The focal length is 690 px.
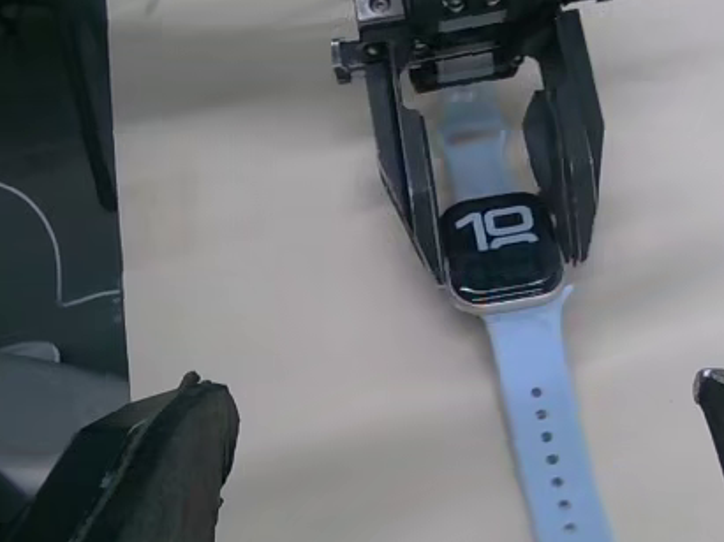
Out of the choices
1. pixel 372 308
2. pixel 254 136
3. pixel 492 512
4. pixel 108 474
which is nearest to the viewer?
pixel 108 474

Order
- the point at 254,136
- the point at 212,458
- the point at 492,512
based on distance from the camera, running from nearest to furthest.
the point at 212,458 < the point at 492,512 < the point at 254,136

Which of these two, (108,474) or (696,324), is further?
(696,324)

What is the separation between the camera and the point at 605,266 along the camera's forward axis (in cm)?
22.5

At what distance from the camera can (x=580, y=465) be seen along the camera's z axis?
0.611ft

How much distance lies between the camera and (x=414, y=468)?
19.2cm

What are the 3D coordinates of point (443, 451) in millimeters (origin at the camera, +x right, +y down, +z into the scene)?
(23, 52, 194)

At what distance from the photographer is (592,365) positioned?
0.671 feet

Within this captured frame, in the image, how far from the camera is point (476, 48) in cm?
21.5

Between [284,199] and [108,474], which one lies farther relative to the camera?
[284,199]

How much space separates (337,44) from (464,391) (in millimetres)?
112

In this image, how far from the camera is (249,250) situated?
0.809ft

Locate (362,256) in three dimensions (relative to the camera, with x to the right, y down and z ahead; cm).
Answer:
(0.0, -0.5, 23.9)

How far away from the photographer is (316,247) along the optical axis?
0.243 meters

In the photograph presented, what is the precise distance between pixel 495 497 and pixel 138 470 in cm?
13.8

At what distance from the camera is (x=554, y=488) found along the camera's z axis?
18.4 centimetres

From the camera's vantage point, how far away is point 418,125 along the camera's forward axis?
0.206 meters

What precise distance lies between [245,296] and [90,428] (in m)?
0.161

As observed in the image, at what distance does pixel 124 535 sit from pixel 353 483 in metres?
0.136

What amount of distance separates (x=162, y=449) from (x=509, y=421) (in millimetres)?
141

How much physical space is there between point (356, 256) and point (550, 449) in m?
0.092

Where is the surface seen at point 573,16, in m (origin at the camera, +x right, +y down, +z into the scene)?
(0.063, -0.076, 0.209)

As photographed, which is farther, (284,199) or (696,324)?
(284,199)
